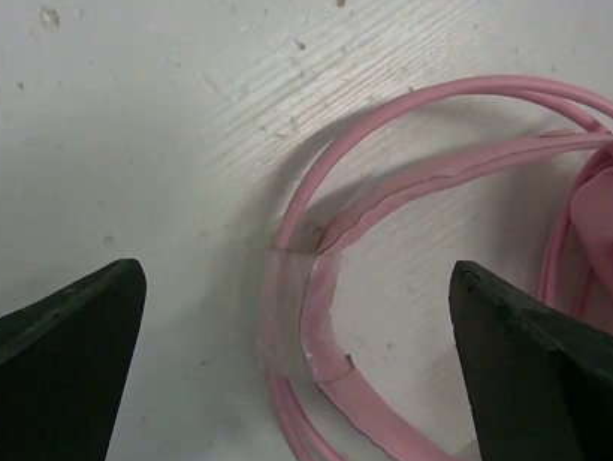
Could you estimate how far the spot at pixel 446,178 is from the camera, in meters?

0.237 m

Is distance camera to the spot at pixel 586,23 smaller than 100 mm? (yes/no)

No

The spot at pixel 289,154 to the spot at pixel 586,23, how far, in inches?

5.6 in

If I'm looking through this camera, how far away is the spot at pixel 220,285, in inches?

9.0 in

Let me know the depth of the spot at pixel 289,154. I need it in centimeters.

22.7 cm

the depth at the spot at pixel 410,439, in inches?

9.0 in

